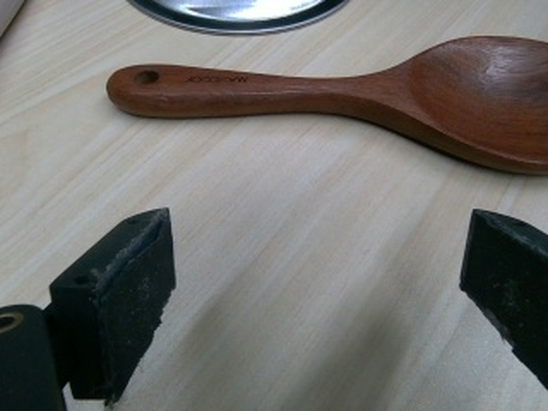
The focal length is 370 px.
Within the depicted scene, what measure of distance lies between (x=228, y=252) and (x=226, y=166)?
1.44 inches

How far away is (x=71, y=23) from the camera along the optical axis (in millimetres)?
192

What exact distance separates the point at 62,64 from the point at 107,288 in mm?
154

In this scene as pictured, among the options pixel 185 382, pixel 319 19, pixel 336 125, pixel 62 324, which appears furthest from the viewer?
pixel 319 19

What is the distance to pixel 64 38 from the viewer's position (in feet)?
0.61

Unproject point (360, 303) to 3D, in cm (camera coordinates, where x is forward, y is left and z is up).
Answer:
(12.2, -2.9, -3.2)

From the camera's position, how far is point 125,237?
0.259 feet

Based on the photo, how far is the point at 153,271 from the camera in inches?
3.25

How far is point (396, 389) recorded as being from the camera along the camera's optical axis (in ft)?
0.36

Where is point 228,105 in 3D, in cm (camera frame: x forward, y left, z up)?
(15.2, 1.8, 4.1)

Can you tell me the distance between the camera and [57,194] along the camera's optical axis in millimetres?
141

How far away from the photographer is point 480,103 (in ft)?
0.51

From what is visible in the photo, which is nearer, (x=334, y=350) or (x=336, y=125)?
(x=334, y=350)

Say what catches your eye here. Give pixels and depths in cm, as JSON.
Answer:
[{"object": "dark wooden rice spoon", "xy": [401, 98], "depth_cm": 14.9}]

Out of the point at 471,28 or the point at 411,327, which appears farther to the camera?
the point at 471,28

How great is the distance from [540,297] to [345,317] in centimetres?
6.4

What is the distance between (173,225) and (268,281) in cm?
4.0

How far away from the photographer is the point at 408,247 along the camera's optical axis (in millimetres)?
132
